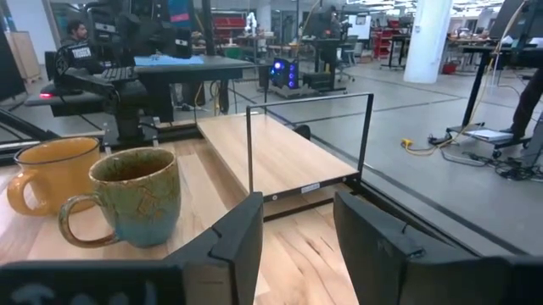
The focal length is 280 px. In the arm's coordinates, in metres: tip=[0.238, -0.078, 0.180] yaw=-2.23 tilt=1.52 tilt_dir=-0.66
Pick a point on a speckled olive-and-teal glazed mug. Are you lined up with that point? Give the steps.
Speckled olive-and-teal glazed mug: pixel (144, 219)
Going straight down, the gripper lands: below the picture
Gap right in the picture: about -0.159 m
Gap up in the picture: about 0.179 m
Picture right, in the arm's axes = (cos(yaw), sin(yaw)) = (cos(-2.23), sin(-2.23)) = (-0.612, -0.790)
Picture up, in the arm's axes = (-sin(yaw), cos(yaw)) = (0.790, -0.612)
Move = gap right * picture right + gap up * picture up = -0.159 * (-0.612, -0.790) + 0.179 * (0.790, -0.612) = (0.239, 0.016) m
Goal = tip + move = (0.238, -0.078) + (0.239, 0.016) = (0.477, -0.062) m
Length of the move = sqrt(0.239^2 + 0.016^2) = 0.240 m
Lined up (within 0.02 m)? 0.240 >= 0.02, so no
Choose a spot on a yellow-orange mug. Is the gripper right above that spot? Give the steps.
Yellow-orange mug: pixel (55, 162)
Going straight down, the gripper lands: below the picture
Gap right in the picture: about -0.319 m
Gap up in the picture: about 0.261 m
Picture right, in the arm's axes = (cos(yaw), sin(yaw)) = (cos(-2.23), sin(-2.23)) = (-0.612, -0.790)
Picture up, in the arm's axes = (-sin(yaw), cos(yaw)) = (0.790, -0.612)
Move = gap right * picture right + gap up * picture up = -0.319 * (-0.612, -0.790) + 0.261 * (0.790, -0.612) = (0.401, 0.092) m
Goal = tip + move = (0.238, -0.078) + (0.401, 0.092) = (0.639, 0.014) m
Length of the move = sqrt(0.401^2 + 0.092^2) = 0.411 m
Lined up (within 0.02 m)? 0.411 >= 0.02, so no
